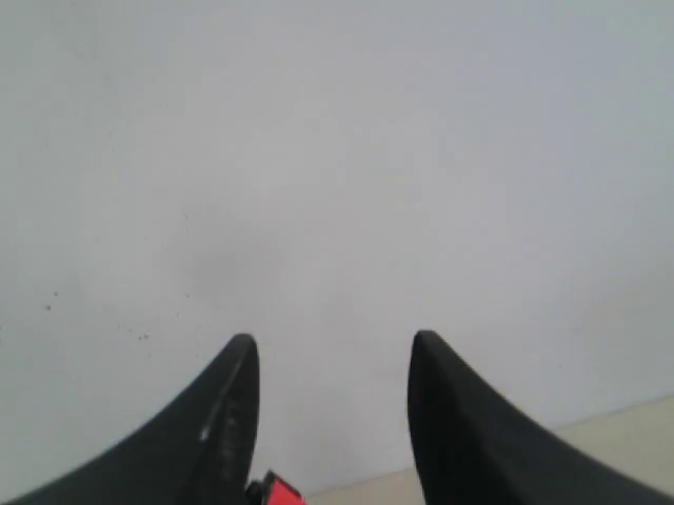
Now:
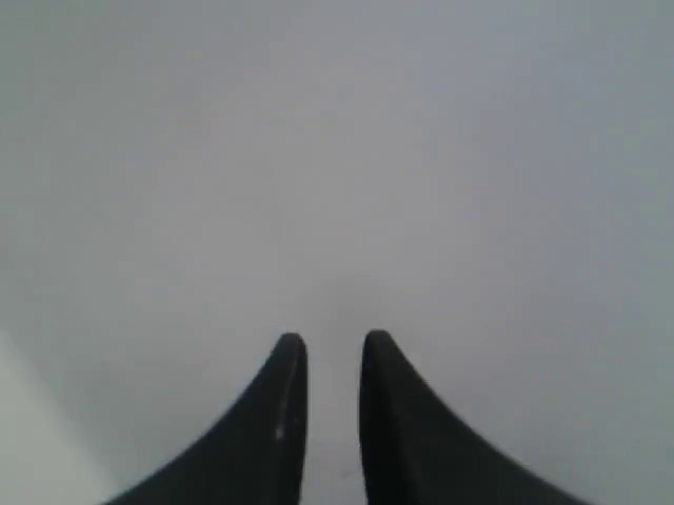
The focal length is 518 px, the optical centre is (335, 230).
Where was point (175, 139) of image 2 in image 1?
out of view
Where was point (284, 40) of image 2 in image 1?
out of view
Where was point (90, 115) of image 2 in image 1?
out of view
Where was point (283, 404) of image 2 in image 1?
on the gripper
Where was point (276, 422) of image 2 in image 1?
on the gripper
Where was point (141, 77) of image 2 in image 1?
out of view
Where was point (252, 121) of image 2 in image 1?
out of view
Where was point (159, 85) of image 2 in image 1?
out of view
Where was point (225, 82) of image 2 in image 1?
out of view
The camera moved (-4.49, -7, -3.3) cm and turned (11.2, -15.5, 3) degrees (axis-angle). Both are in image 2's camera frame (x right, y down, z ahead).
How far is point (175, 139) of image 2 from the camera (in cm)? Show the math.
Match in image 1: out of view, so can't triangulate
Depth ≈ 32.2 cm
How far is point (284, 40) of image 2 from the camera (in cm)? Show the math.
Match in image 1: out of view, so can't triangulate
Depth ≈ 32.0 cm
